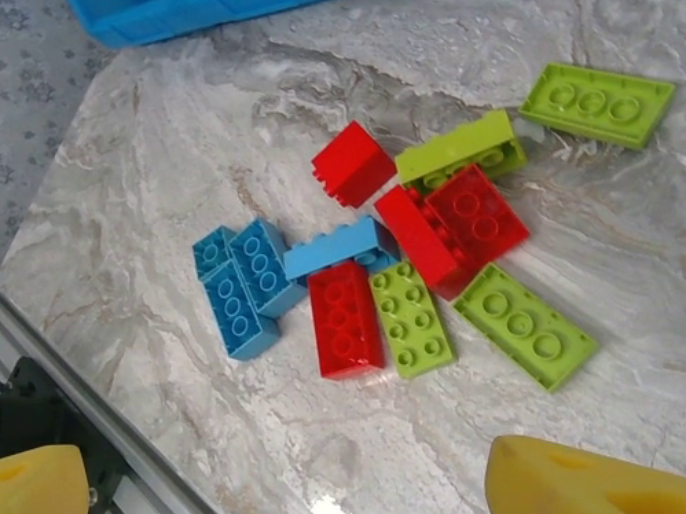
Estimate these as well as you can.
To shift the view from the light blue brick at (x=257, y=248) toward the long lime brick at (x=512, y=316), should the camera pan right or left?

right

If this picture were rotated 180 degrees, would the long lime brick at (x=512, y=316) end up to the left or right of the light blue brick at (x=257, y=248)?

left

